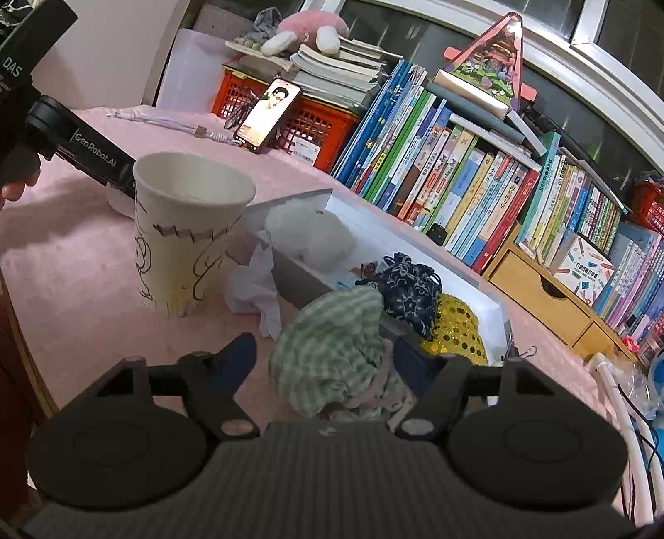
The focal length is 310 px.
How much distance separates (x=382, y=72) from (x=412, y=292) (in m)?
0.470

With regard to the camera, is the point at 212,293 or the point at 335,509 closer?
the point at 335,509

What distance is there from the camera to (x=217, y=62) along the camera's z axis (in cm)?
59.9

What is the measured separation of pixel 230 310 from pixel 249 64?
66.0cm

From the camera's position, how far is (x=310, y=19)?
51.7 centimetres

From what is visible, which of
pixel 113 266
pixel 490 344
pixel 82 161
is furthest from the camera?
pixel 490 344

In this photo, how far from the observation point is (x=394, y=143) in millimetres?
567

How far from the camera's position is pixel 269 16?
60.6 cm

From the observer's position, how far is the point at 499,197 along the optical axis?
518mm

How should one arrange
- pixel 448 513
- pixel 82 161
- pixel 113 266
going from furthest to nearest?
1. pixel 113 266
2. pixel 82 161
3. pixel 448 513

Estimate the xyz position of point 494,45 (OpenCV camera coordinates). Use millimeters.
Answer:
(362, -476, 475)

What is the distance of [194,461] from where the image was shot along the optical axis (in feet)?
0.142

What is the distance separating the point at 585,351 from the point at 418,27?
91.4 cm

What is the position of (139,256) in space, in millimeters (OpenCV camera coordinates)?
(-112, -4, 159)

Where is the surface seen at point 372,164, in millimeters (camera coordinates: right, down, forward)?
(88, -195, 583)

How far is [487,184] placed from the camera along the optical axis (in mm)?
522

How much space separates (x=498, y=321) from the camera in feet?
1.147

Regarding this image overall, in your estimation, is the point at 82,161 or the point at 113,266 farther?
the point at 113,266

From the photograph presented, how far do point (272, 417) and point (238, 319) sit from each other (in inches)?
3.00

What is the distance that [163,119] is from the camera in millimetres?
472

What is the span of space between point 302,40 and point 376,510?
72.3 centimetres

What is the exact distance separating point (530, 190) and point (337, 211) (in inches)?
13.88

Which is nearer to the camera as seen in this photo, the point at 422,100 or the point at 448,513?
the point at 448,513
